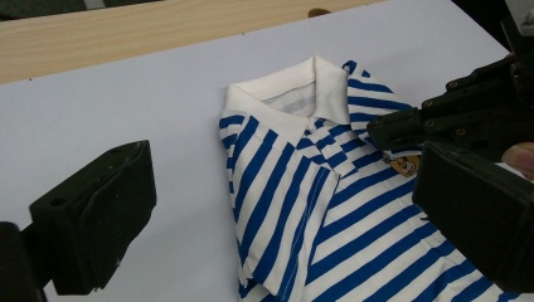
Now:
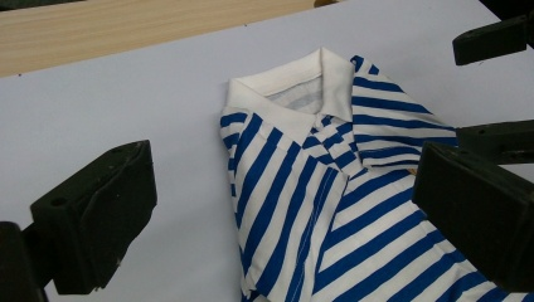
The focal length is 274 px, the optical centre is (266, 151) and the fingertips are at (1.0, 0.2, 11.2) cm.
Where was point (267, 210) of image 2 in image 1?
[263, 206]
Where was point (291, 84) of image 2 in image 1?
[286, 90]
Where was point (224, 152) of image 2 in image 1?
[223, 152]
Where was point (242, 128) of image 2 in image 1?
[240, 129]
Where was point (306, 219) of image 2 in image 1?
[300, 214]
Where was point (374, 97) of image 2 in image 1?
[368, 97]
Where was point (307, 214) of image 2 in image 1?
[301, 210]
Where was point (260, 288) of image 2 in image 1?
[256, 277]
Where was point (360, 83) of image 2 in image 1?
[354, 85]
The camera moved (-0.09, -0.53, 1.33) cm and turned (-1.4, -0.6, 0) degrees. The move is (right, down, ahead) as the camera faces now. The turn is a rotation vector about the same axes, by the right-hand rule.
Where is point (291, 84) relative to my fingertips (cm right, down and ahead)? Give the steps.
In image 1: (286, 90)
Lens distortion: small
Corrected for the turn = (286, 90) rotated by (1.4, 0.6, 0) degrees = (289, 83)
Parallax in x = 289 − 291 = -2 px, too small to triangulate
Estimated depth ≈ 25.3 cm
Right of the camera = (x − centre x) × depth ÷ focal length = (291 − 266) × 25.3 ÷ 274 = 2.3 cm
Down from the camera = (y − centre y) × depth ÷ focal length = (84 − 151) × 25.3 ÷ 274 = -6.2 cm
Offset = (right, down, depth) − fingertips = (2.3, -6.2, 25.3) − (1.0, 0.2, 11.2) = (1.3, -6.4, 14.1) cm
Between the fingers? no
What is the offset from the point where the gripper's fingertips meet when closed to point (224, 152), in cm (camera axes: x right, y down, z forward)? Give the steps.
In image 1: (223, 152)
Lens distortion: small
Corrected for the turn = (223, 152) rotated by (1.4, 0.6, 0) degrees = (226, 145)
Parallax in y = 145 − 152 = -7 px, too small to triangulate
Estimated depth ≈ 21.5 cm
Right of the camera = (x − centre x) × depth ÷ focal length = (224 − 266) × 21.5 ÷ 274 = -3.3 cm
Down from the camera = (y − centre y) × depth ÷ focal length = (152 − 151) × 21.5 ÷ 274 = 0.1 cm
Offset = (right, down, depth) − fingertips = (-3.3, 0.1, 21.5) − (1.0, 0.2, 11.2) = (-4.3, -0.1, 10.3) cm
Between the fingers? no
